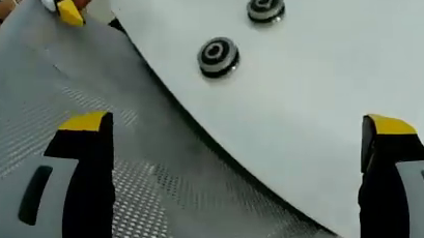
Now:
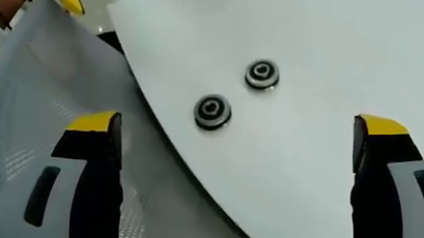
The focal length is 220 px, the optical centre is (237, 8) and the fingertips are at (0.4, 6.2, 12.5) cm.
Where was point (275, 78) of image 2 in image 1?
[279, 7]
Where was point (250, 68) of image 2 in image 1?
[251, 2]
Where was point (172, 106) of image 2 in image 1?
[175, 62]
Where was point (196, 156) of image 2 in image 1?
[205, 111]
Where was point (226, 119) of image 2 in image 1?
[233, 61]
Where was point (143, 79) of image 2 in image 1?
[145, 49]
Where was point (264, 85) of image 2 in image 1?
[269, 16]
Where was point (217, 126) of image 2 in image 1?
[223, 71]
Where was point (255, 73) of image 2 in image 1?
[257, 6]
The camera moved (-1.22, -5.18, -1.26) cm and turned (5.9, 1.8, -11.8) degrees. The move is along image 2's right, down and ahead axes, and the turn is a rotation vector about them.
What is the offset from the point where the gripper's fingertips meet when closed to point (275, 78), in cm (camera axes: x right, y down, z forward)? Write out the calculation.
Same point in image 1: (279, 7)
Lens distortion: too large to triangulate
Depth by eye: about 25.2 cm
Right of the camera: about 4.5 cm
Down from the camera: about 8.3 cm
Offset = (right, down, depth) - fingertips = (4.5, 8.3, 25.2) - (0.4, 6.2, 12.5) = (4.1, 2.1, 12.7) cm
Between the fingers? no
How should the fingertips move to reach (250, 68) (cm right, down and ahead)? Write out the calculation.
Same point in image 1: (251, 2)
Lens distortion: small
With the camera's turn undone = (251, 2) rotated by (-5.9, -1.8, 11.8) degrees = (243, 27)
Shift in y = 27 - 68 = -41 px
Pixels from centre = 27 - 8 = 19 px
Depth = (focal length * move down - pixels from centre * move ahead) / shift = (220 * (-5.18) - 19 * (-1.26)) / (-41) = (-1139.6 - (-23.94)) / (-41) = -1115.66 / (-41) = 27.2 cm
Right of the camera: about 1.6 cm
Down from the camera: about 7.7 cm
Offset = (right, down, depth) - fingertips = (1.6, 7.7, 27.2) - (0.4, 6.2, 12.5) = (1.2, 1.5, 14.7) cm
Between the fingers? no
